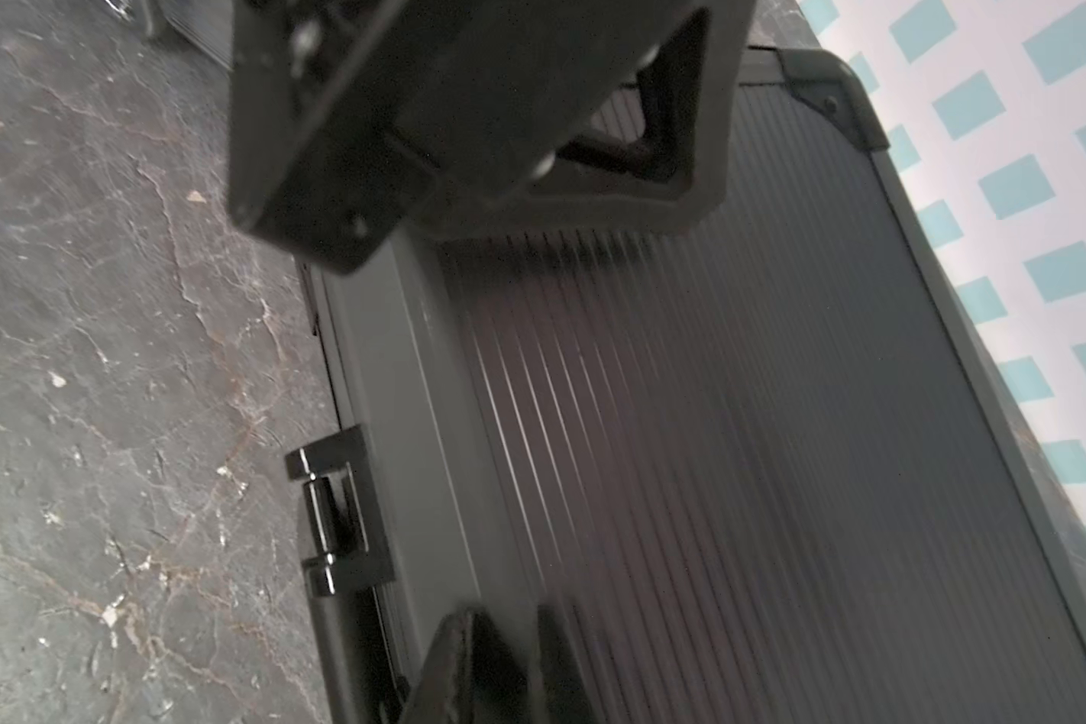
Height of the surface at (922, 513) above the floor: 9.4 cm
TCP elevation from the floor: 10.0 cm
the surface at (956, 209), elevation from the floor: 0.0 cm
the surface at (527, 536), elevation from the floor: 10.2 cm
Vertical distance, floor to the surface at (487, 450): 10.2 cm
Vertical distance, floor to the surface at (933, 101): 2.1 cm
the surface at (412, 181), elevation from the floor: 14.5 cm
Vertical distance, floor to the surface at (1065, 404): 0.0 cm
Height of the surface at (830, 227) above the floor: 9.3 cm
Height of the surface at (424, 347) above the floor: 10.1 cm
